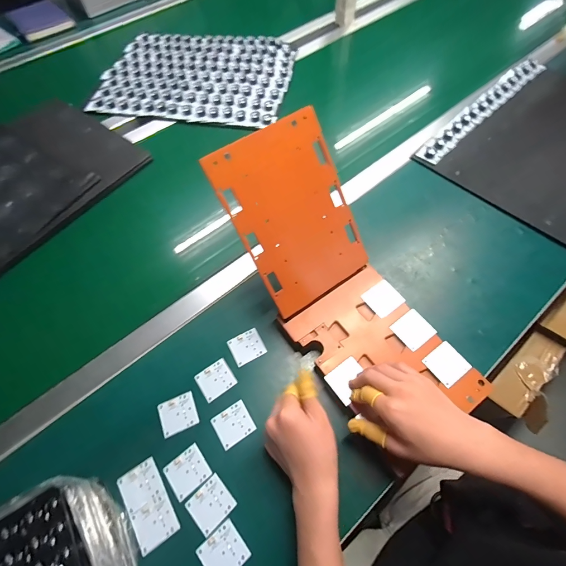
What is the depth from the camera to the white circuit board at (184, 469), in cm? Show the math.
Opposite edges: (170, 486), (204, 458)
Actual size across the view ~ 5.7 cm
Apparent size = sqrt((204 - 170)**2 + (486 - 458)**2) = 44 px
Focal length ~ 310 px
Depth = focal length * actual size / apparent size = 310 * 5.7 / 44 = 40.2 cm
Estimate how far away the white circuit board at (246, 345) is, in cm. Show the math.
Opposite edges: (232, 356), (262, 340)
Actual size across the view ~ 5.2 cm
Apparent size = sqrt((262 - 232)**2 + (356 - 340)**2) = 34 px
Depth = focal length * actual size / apparent size = 310 * 5.2 / 34 = 47.4 cm
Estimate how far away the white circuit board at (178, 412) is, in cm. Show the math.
Opposite edges: (160, 422), (196, 406)
Actual size across the view ~ 5.5 cm
Apparent size = sqrt((196 - 160)**2 + (422 - 406)**2) = 39 px
Depth = focal length * actual size / apparent size = 310 * 5.5 / 39 = 43.7 cm
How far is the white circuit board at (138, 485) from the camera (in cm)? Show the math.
Opposite edges: (121, 497), (159, 473)
Actual size across the view ~ 5.7 cm
Apparent size = sqrt((159 - 121)**2 + (497 - 473)**2) = 45 px
Depth = focal length * actual size / apparent size = 310 * 5.7 / 45 = 39.3 cm
